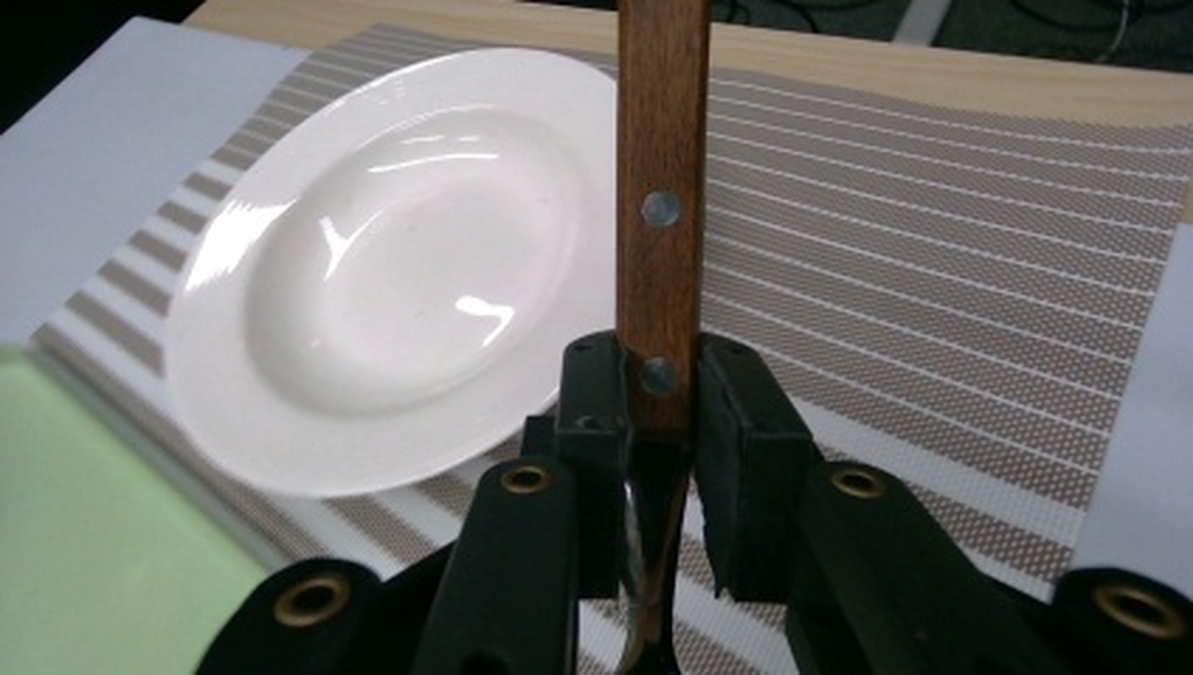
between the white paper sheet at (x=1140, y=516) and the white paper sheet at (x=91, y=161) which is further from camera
I'd go with the white paper sheet at (x=91, y=161).
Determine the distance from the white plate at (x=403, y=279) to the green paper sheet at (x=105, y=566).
Best guess: 6.4 inches.
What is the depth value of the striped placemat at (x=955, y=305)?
Depth: 8.1 inches.
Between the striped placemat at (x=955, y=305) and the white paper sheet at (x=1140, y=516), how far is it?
approx 3.0 inches
